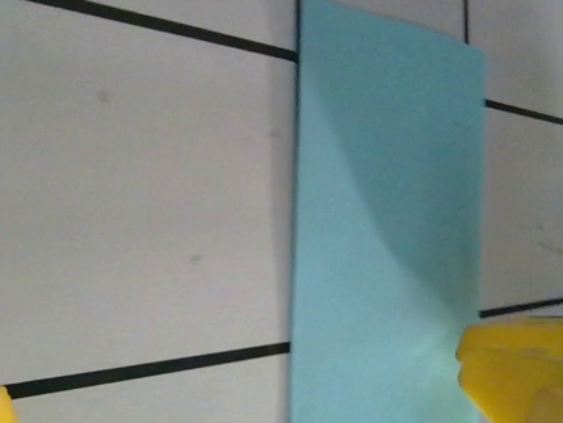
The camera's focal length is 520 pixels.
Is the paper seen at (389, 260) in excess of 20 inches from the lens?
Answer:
No.
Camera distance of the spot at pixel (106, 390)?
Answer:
The depth is 13.8 centimeters.
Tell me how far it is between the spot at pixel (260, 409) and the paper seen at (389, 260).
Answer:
The distance is about 7.7 centimeters.
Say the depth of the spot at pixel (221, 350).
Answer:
Approximately 16.0 centimeters.
